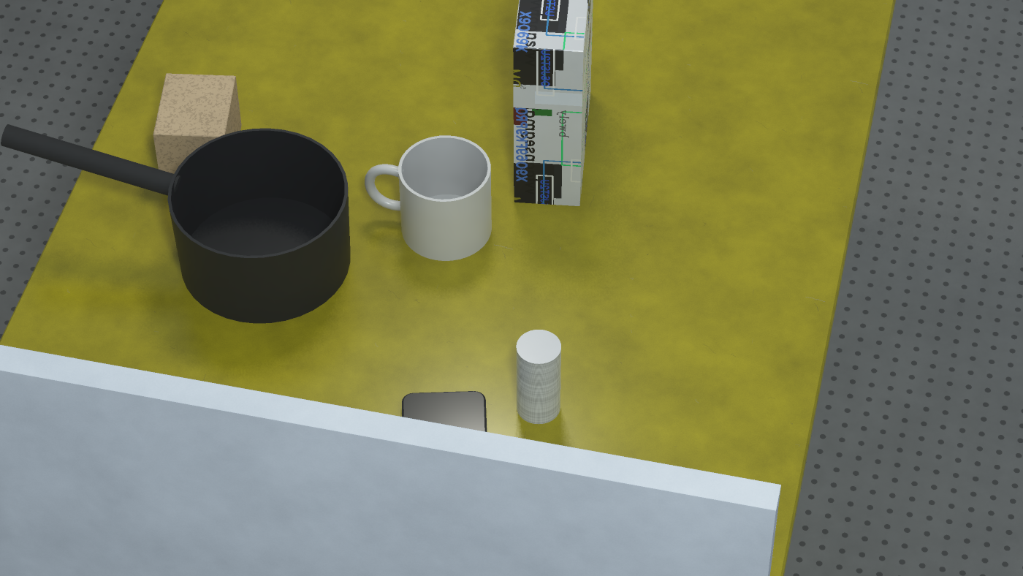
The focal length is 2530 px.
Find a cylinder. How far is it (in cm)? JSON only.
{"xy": [538, 376], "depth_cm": 227.4}
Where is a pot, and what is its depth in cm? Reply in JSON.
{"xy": [240, 216], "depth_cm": 249.5}
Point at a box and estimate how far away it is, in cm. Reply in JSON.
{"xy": [194, 115], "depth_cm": 249.4}
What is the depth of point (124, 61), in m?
3.609
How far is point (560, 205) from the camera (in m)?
2.508
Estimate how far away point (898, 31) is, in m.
3.645
